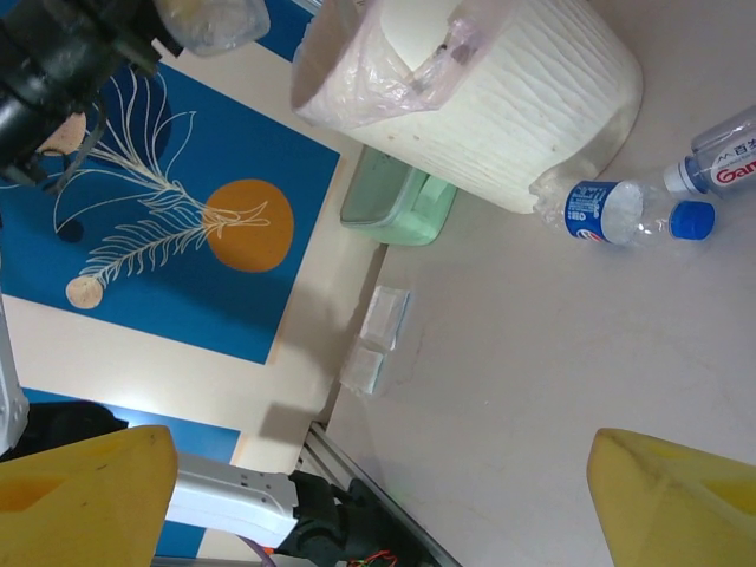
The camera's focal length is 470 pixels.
Prompt: Hey, can you tell whether the gripper is left or right of the white cap at (x=678, y=182) in this picture?
Response: left

Prompt: Assume the bottle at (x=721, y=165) stays where it is. Does the gripper need to move right to align with it? Return a boolean.
Response: True

Prompt: Assuming the camera doesn't move, which way should the blue cap at (x=691, y=219) be pushed sideways so it sits in the horizontal centre of the image?
Response: left

